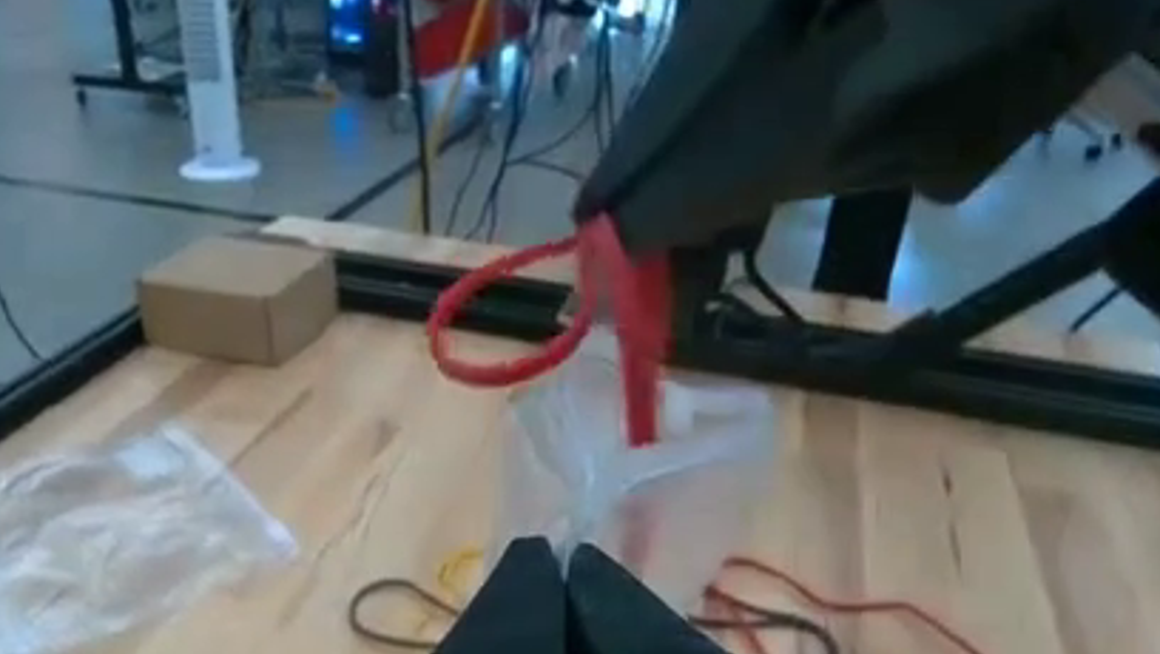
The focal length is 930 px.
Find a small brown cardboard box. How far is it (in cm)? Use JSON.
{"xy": [237, 299], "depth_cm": 63.1}
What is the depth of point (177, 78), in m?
4.325
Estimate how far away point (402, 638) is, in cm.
42.3
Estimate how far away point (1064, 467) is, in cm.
56.2
